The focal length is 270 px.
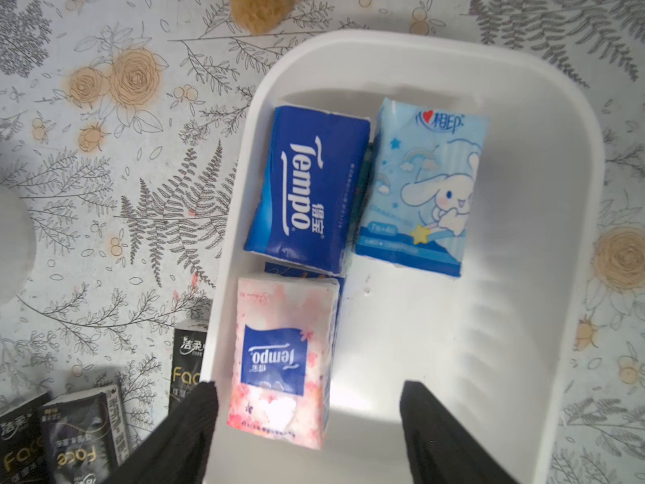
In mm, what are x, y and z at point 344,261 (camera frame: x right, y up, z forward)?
(11, -9, 142)

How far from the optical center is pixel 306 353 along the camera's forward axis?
0.129 meters

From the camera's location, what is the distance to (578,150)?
127mm

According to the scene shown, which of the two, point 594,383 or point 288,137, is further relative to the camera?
point 594,383

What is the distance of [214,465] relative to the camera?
14.4 cm

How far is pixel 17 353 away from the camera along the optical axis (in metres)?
0.203

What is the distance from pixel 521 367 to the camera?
14.5cm

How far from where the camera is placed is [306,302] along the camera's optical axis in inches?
5.15

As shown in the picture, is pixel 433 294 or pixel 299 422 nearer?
pixel 299 422

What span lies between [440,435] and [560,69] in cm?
23.1

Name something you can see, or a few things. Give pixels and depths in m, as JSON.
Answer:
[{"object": "pink packet", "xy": [281, 360], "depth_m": 0.130}, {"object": "light blue packet", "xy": [423, 184], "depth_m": 0.129}, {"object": "dark blue packet", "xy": [308, 188], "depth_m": 0.131}, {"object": "box", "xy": [470, 335], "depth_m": 0.187}]

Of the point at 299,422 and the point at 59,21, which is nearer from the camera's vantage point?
the point at 299,422

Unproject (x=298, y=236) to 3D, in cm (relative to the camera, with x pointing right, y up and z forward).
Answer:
(-1.2, 0.2, 13.2)

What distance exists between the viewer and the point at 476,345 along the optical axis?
7.28 inches

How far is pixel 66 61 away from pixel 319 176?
0.236 m

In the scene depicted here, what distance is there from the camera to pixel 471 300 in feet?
0.617

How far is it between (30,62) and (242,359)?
0.915 feet

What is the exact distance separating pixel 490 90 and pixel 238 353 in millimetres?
174
